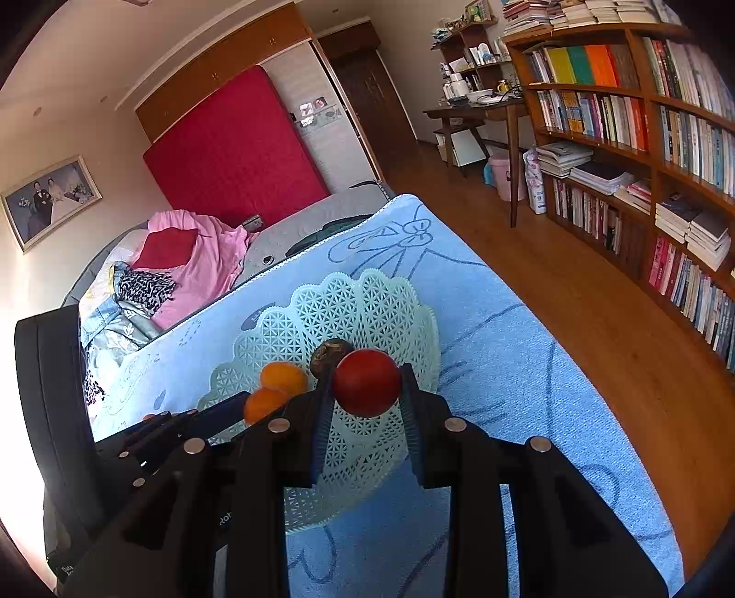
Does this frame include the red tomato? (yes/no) Yes.
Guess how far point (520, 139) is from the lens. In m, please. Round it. 1.3
